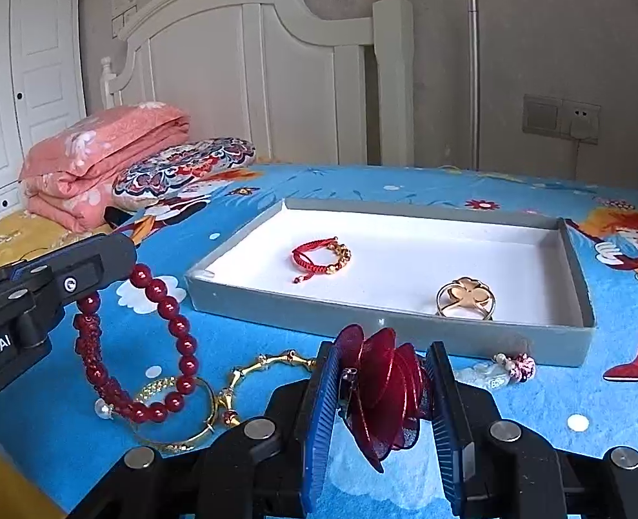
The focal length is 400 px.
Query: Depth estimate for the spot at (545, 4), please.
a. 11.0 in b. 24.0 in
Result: b. 24.0 in
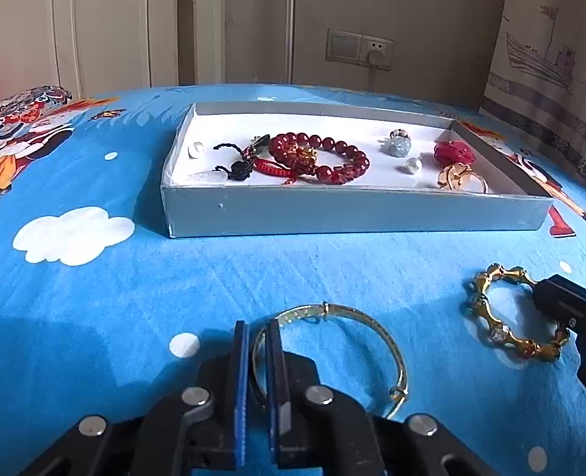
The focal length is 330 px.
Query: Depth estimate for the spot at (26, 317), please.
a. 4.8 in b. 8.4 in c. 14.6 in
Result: a. 4.8 in
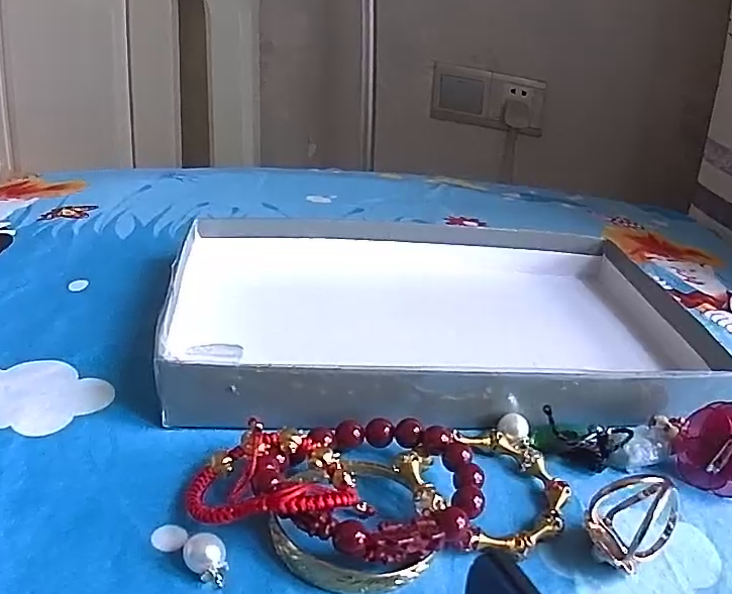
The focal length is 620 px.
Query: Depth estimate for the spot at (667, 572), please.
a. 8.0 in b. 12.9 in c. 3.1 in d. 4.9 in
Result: a. 8.0 in
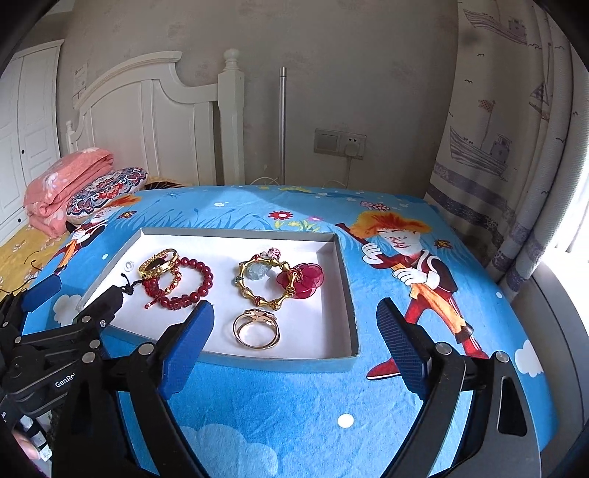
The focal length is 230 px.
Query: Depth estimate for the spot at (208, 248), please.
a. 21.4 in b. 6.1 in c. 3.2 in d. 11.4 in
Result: d. 11.4 in
